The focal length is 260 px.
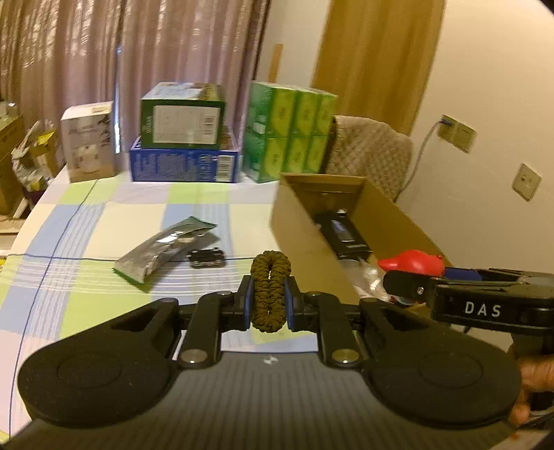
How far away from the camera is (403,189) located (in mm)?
1024

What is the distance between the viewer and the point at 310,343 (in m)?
0.351

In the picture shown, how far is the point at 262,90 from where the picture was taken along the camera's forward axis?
0.585m

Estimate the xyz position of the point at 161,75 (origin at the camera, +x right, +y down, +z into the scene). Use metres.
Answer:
(-0.644, -0.858, 1.269)

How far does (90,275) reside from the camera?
35.9 cm

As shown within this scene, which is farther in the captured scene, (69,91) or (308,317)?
(69,91)

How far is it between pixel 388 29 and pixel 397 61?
0.426ft

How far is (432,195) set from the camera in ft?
2.861

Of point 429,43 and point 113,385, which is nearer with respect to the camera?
point 113,385

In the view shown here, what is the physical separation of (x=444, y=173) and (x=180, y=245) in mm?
929

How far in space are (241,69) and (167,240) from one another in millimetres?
1317

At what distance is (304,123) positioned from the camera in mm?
678

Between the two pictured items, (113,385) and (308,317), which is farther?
(308,317)

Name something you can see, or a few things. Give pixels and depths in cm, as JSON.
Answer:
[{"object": "crumpled silver foil pouch", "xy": [163, 251], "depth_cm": 38.6}, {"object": "checked tablecloth", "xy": [104, 222], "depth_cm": 46.6}, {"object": "open cardboard box", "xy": [298, 222], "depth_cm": 41.8}, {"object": "brown braided scrunchie", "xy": [270, 291], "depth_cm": 12.9}, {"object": "red figurine", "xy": [414, 263], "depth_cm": 17.2}]

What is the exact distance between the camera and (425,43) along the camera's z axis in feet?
2.309

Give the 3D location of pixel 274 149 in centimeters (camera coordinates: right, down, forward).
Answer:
(1.1, -18.7, 67.2)

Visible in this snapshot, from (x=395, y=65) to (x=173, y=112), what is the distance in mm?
792

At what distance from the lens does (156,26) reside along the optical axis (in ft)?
3.495
